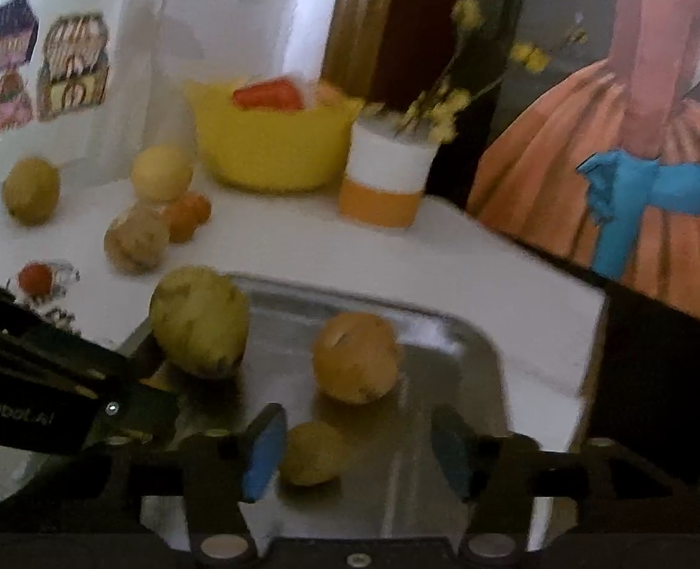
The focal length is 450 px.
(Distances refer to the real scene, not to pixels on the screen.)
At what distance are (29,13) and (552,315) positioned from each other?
529 mm

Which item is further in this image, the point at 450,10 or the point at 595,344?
the point at 450,10

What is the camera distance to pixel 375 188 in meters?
0.414

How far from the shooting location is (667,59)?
0.521m

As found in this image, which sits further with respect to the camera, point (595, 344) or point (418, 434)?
point (595, 344)

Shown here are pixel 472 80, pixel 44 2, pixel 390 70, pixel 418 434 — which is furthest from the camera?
pixel 472 80

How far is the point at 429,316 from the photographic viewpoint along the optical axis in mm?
286

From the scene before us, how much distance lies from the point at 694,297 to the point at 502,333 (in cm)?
59.1

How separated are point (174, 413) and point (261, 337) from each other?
0.100 meters

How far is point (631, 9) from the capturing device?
51.3 centimetres

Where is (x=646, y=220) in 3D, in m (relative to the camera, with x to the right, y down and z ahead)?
(0.492, -0.112, 0.639)

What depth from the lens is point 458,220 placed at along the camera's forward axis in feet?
1.681

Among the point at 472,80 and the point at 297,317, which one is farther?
the point at 472,80

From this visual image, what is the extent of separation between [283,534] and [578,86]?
0.721 metres

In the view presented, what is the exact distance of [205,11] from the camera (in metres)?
0.442

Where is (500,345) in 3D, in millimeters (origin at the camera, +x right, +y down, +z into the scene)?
(107, 43, 312)

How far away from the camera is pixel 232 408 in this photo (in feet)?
0.705

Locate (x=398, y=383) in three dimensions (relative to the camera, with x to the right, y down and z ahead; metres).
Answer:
(0.027, 0.055, 0.248)

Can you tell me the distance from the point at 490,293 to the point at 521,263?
93 mm

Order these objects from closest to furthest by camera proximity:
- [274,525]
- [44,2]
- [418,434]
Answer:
1. [274,525]
2. [418,434]
3. [44,2]

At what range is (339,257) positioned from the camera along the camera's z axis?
1.241 ft

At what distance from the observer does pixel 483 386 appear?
24.0 cm

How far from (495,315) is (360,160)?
185 mm
